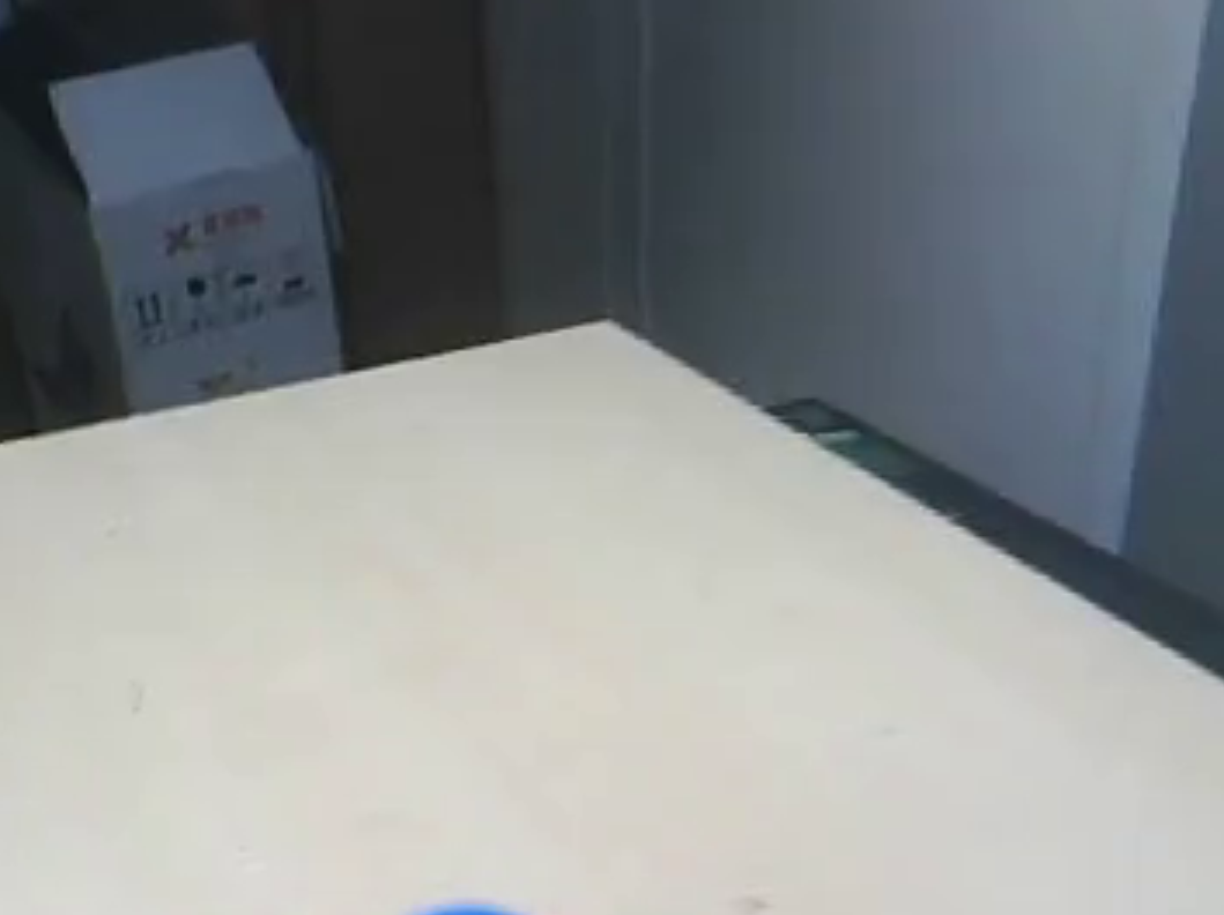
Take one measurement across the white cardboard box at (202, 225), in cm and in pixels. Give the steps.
Actual size ≈ 21.8 cm
Opposite edges: (95, 252), (328, 195)
Size in the image = √((328 − 95)² + (252 − 195)²) = 240 px
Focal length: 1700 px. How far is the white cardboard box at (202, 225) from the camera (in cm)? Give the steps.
Distance = focal length × actual size / size in the image = 1700 × 21.8 / 240 = 154.4 cm
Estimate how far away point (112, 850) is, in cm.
48.7
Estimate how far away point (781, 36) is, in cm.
125.1
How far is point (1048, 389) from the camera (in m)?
1.071
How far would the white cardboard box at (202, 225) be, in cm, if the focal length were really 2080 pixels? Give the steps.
Distance = focal length × actual size / size in the image = 2080 × 21.8 / 240 = 188.9 cm
